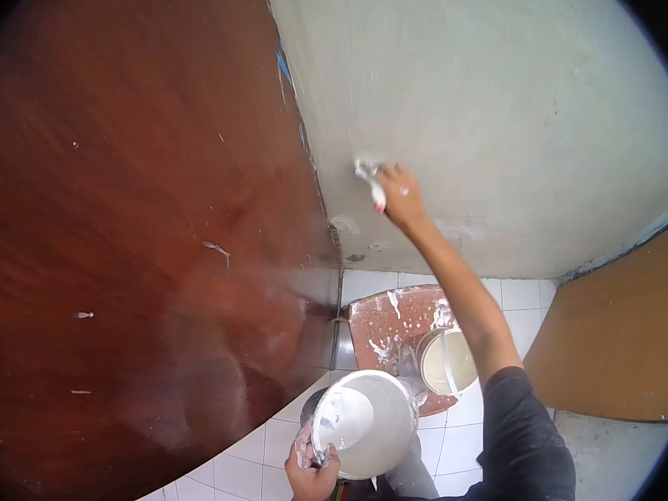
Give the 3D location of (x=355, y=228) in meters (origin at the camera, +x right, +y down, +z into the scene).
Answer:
(0.070, -0.073, 0.853)

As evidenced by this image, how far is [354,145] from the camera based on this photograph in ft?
1.544

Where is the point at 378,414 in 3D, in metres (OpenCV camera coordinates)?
(0.090, 0.311, 0.413)

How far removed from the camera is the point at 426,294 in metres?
0.806

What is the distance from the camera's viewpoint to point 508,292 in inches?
46.70

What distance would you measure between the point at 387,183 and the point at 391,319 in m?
0.499

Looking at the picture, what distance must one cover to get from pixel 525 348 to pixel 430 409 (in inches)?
33.29

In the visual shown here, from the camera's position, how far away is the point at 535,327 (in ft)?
3.535

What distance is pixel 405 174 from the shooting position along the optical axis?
455 mm

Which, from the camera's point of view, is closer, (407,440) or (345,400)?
(407,440)

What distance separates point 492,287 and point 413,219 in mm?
1078

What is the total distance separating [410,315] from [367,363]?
0.685ft

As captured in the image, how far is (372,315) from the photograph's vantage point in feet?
2.618

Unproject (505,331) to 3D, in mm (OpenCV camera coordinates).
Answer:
(249, 112, 296)

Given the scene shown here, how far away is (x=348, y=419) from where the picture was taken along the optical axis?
0.421 meters

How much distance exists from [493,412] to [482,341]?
125mm

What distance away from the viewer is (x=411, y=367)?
74.3cm

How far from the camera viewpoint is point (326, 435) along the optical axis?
15.54 inches

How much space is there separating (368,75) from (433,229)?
0.277 metres
